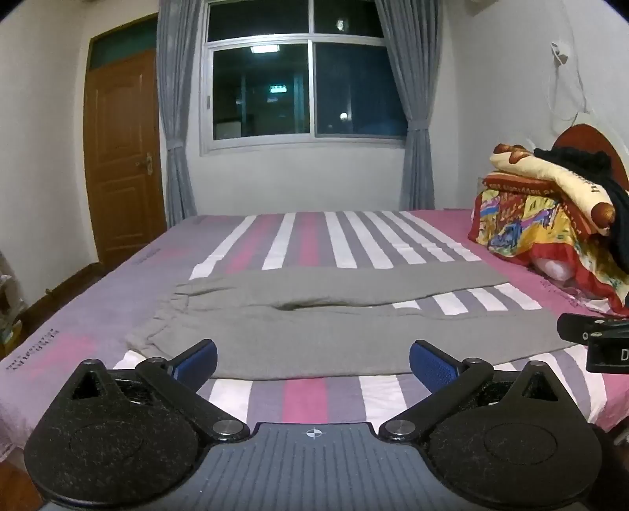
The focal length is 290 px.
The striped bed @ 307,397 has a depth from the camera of 0.38 metres.
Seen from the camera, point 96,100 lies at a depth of 1.69 metres.
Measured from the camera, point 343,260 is 0.88 metres away.
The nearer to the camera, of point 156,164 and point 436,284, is point 436,284.
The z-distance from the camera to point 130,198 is 2.07 metres.
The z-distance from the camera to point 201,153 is 2.07 metres.
